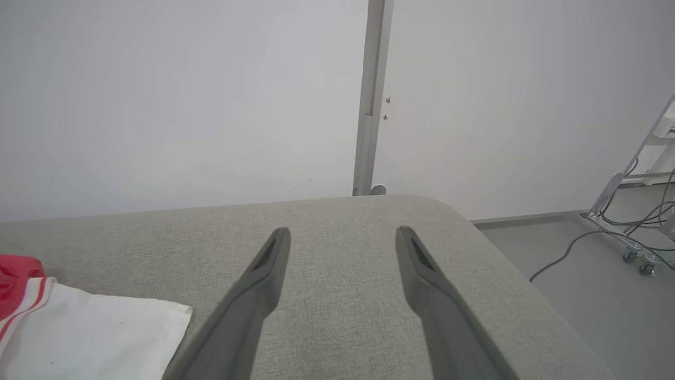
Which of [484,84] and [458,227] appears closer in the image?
[458,227]

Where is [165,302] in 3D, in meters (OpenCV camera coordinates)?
(-0.164, 0.110, 0.246)

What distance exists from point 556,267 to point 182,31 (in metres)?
1.133

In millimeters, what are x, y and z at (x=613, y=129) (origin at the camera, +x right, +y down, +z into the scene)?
(841, -177, 754)

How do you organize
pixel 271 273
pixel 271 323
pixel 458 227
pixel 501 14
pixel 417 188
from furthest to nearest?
pixel 417 188, pixel 501 14, pixel 458 227, pixel 271 323, pixel 271 273

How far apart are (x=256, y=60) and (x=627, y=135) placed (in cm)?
110.7

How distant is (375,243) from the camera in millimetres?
341

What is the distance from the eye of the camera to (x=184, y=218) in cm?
36.7

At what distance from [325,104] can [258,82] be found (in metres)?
0.128

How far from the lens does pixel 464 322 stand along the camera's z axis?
63 mm

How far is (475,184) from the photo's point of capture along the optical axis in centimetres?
78.9

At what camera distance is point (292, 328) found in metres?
0.236

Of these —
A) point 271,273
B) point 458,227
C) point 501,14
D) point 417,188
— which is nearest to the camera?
point 271,273

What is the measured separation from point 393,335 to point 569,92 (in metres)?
0.808

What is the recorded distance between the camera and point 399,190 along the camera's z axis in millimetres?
753

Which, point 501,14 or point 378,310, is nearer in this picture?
point 378,310

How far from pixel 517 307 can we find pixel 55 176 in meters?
0.764

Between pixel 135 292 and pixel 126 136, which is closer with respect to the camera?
pixel 135 292

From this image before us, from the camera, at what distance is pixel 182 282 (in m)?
0.267

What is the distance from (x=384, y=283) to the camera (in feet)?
0.934

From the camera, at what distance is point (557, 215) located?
3.072 feet

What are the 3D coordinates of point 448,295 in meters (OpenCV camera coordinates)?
(0.031, 0.030, 0.071)

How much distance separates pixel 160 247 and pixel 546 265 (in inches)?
40.24
